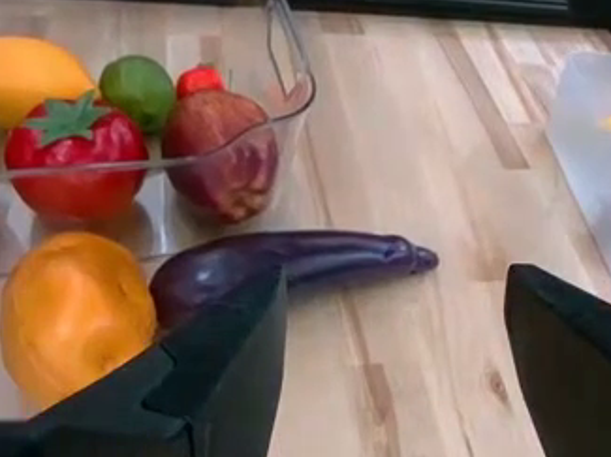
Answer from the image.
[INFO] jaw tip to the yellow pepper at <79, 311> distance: 0.191 meters
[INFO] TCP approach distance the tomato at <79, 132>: 0.202 meters
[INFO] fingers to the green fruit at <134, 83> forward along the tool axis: 0.280 meters
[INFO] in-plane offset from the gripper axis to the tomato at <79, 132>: 0.149 meters left, 0.024 meters down
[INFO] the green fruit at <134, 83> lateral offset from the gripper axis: 0.146 meters left
